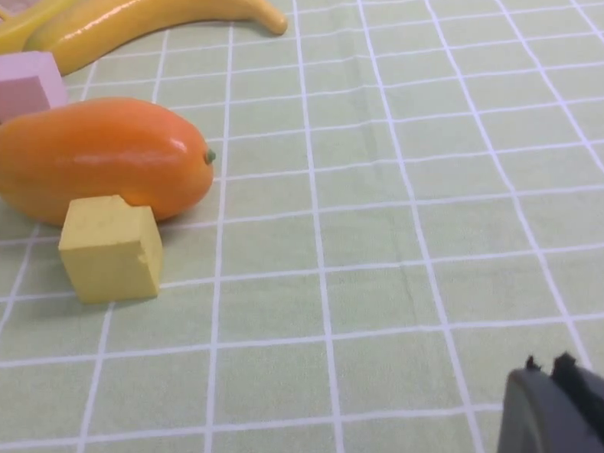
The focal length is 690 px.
Query: Ranking the point at (347, 58) and the point at (147, 393) by distance from the camera, which comes out farther?
Result: the point at (347, 58)
Query: Estimate how far from the lens the point at (312, 314) is.
Result: 28.6 cm
Query: Compared with the point at (519, 379), is the point at (380, 335) closer to the camera? Write 1 for yes and 0 for no.
Result: 0
Query: What's the range from the camera to the point at (275, 133)?
Result: 39.3 cm
Query: Length of the straight line joining the point at (519, 379) and the point at (380, 335)?
Result: 17.0 cm
Query: Is the point at (342, 279) at less than 50 cm from the camera? Write 1 for yes and 0 for no.
Result: 1
